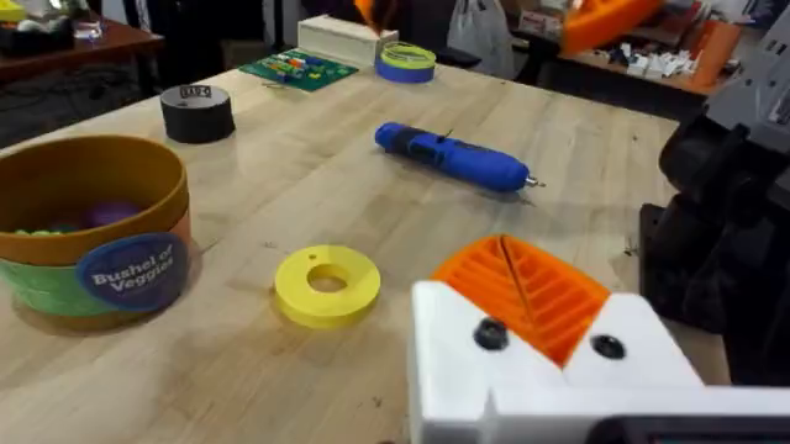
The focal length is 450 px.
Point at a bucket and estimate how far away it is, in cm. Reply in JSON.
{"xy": [91, 234], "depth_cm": 27.8}
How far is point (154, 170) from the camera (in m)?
0.39
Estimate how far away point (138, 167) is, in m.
0.39
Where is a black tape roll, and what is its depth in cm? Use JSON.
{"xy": [198, 111], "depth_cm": 56.9}
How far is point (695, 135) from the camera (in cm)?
39.2
